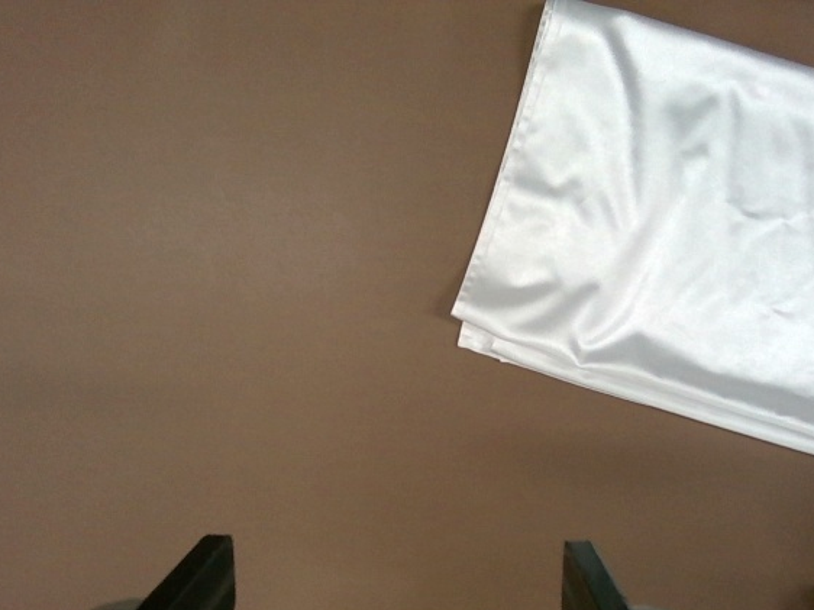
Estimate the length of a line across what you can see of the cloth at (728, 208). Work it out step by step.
Actual span: about 35.2 cm
Opposite edges: (668, 408), (775, 57)
Span in the image = sqrt((775 - 668)^2 + (408 - 57)^2) = 367 px
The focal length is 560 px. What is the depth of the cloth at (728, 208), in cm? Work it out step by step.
Depth = focal length * actual span / span in the image = 560 * 35.2 / 367 = 53.7 cm
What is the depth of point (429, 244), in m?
0.561
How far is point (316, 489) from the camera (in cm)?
58.9
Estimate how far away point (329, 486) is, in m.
0.589
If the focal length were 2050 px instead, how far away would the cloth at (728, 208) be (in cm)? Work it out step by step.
Depth = focal length * actual span / span in the image = 2050 * 35.2 / 367 = 196.6 cm
